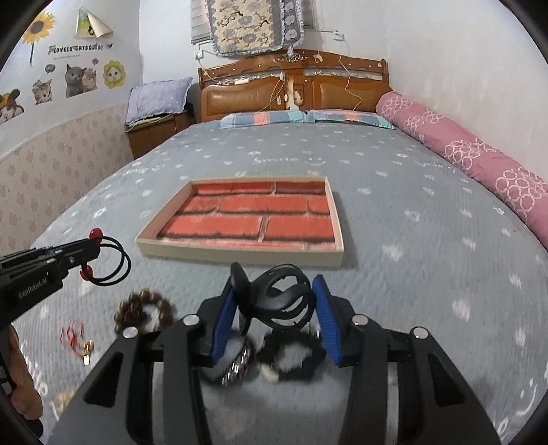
1. Tell me the depth offset from pixel <341, 386> to pixel <206, 273>. (Unit: cm) Roughly is fine.
14
2. Can you tell how far pixel <218, 276> is from the camera in cm? Roughly is fine.
28
3. Could you check if pixel <411, 201> is closer to the camera than 70 centimeters?
yes
4. Now determine: pixel <272, 72> or pixel <165, 162>, which is farther from the camera?
pixel <272, 72>
5. I'd like the distance from the camera to pixel <266, 341>. (Unit: cm) Roughly is fine.
19
6. how far between pixel <165, 162> and pixel <341, 386>
(Unit: cm) Roughly is fine.
93
